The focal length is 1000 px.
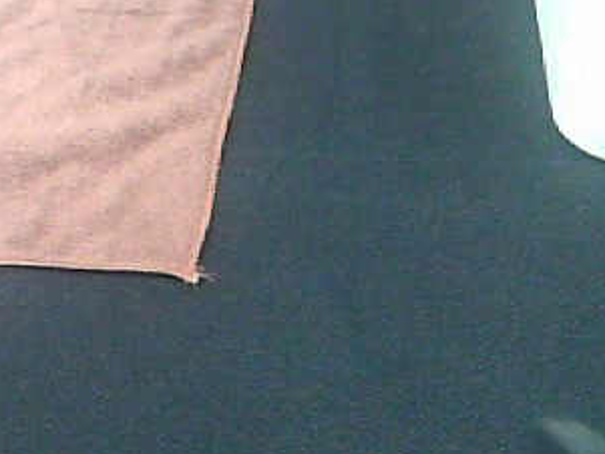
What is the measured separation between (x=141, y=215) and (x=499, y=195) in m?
0.164

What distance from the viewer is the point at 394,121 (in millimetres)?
502

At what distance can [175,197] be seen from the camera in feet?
1.543

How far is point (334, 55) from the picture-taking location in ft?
1.750

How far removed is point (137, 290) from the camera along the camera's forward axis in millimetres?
436

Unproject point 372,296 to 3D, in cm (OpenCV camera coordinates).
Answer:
(3.0, 3.0, 43.5)

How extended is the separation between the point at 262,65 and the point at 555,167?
15.5cm

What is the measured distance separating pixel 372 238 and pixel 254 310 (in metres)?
0.066

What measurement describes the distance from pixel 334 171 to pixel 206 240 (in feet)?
0.236

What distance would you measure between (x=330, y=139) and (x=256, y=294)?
0.324ft

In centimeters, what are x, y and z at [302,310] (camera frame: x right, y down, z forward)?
(0.0, 3.6, 43.0)

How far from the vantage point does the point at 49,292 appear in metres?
0.435

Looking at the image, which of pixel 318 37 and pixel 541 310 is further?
pixel 318 37

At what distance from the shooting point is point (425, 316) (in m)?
0.429

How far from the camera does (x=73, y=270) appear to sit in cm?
44.3

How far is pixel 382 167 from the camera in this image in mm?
483

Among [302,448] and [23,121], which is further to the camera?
[23,121]

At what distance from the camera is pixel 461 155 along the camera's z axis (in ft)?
1.601

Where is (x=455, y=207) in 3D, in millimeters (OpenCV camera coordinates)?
(69, -9, 467)

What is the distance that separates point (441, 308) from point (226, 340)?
0.091m
